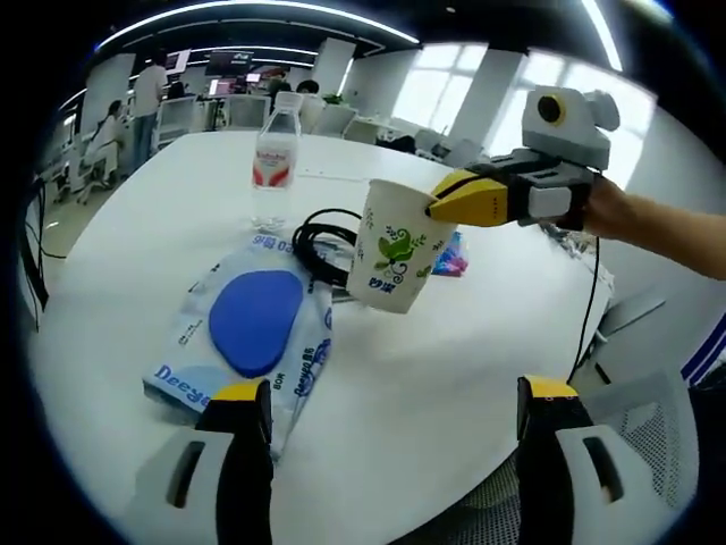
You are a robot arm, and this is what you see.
The depth at the desk at [431, 375] is 20.4 cm.
Of the two, the paper cup at [389, 259] and the spot at pixel [543, 363], the farther is the spot at pixel [543, 363].
Checking the spot at pixel [534, 237] against the pale blue-lettered packet at [244, 329], the farther from the camera turns out to be the spot at pixel [534, 237].
The spot at pixel [513, 145] lies at roughly 216.5 cm from the camera.
The 3D distance between the desk at [431, 375] and the spot at pixel [403, 168] comes to 78.0 cm.
Of the spot at pixel [301, 168] and the spot at pixel [320, 403], the camera is farther from the spot at pixel [301, 168].
